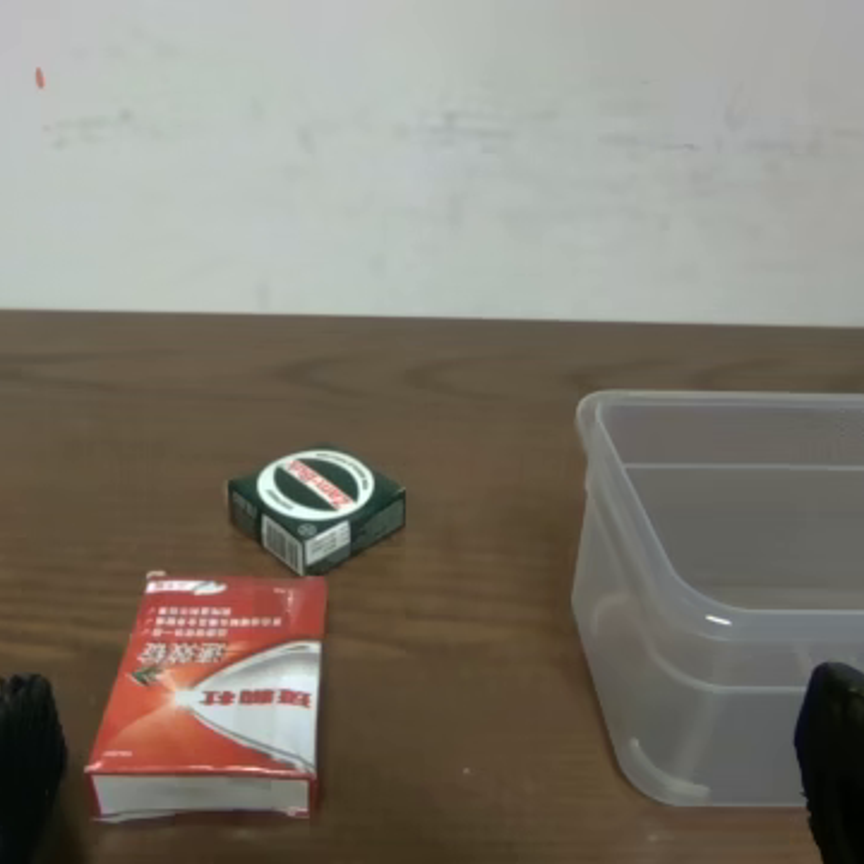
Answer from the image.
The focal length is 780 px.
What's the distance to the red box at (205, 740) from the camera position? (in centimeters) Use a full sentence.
Relative to the camera, the red box at (205, 740) sits at a depth of 24.8 cm.
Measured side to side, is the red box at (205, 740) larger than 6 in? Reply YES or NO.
NO
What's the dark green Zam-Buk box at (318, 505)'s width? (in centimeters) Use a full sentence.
Width-wise, the dark green Zam-Buk box at (318, 505) comes in at 6.8 cm.
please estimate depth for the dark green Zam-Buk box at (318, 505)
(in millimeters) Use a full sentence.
The dark green Zam-Buk box at (318, 505) appears at a camera distance of 363 mm.
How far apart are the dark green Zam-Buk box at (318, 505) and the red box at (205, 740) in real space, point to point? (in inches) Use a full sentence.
The direct distance between the dark green Zam-Buk box at (318, 505) and the red box at (205, 740) works out to 5.3 in.
